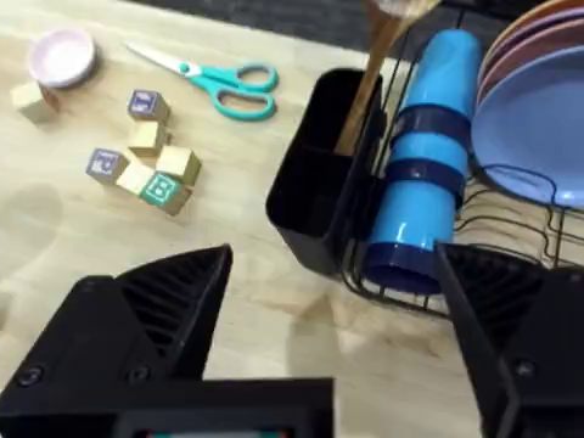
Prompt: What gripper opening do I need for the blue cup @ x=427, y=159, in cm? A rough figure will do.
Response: about 7 centimetres

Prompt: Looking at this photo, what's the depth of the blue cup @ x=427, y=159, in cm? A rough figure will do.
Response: about 38 centimetres

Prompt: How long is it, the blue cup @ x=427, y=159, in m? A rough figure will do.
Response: about 0.26 metres

